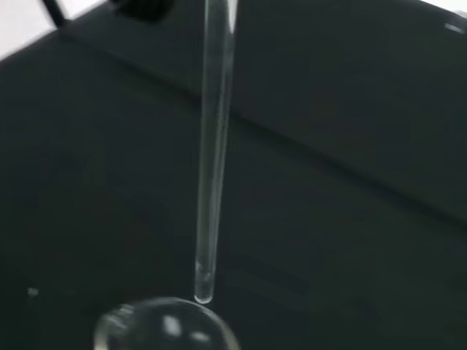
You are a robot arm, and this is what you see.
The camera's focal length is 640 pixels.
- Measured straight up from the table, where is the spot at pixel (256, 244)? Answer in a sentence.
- Its height is 0.0 in.
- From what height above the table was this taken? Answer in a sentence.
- It's 15.7 in up.
